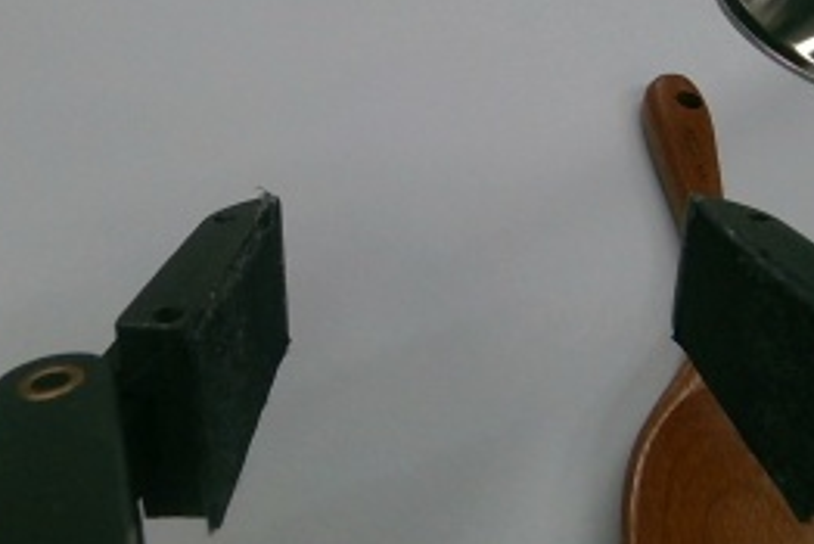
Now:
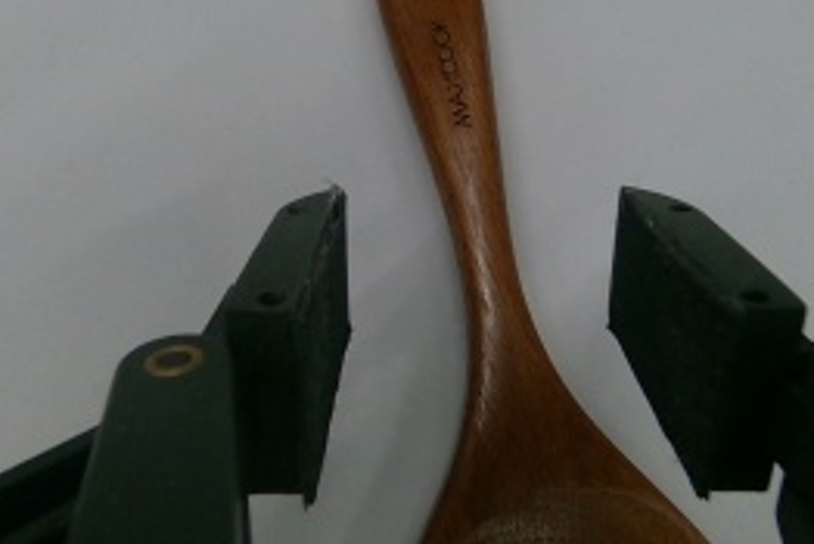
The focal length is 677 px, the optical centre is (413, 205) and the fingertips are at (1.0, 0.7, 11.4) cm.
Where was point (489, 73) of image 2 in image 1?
[717, 162]
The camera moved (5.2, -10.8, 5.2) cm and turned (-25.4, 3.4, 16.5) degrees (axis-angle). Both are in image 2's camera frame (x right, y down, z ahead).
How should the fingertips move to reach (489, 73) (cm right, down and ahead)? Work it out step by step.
Same point in image 1: (717, 162)
Lens distortion: small
With the camera's turn undone = (717, 162) rotated by (25.4, -3.4, -16.5) degrees = (642, -259)
Disparity in y = -259 - 73 = -332 px
Pixels from centre = -259 - 205 = -464 px
Depth = (focal length × move down - pixels from centre × move ahead) / disparity = (677 × (-10.8) - (-464) × 5.2) / (-332) = (-7311.6 - (-2412.8)) / (-332) = -4898.8 / (-332) = 14.8 cm
Right of the camera = (x - centre x) × depth / focal length = (489 - 413) × 14.8 / 677 = 1.7 cm
Down from the camera = (y - centre y) × depth / focal length = (73 - 205) × 14.8 / 677 = -2.9 cm
From the fingertips = (right, down, depth) - fingertips = (1.7, -2.9, 14.8) - (1.0, 0.7, 11.4) = (0.7, -3.6, 3.4) cm
Is that point where the fingertips would close? no
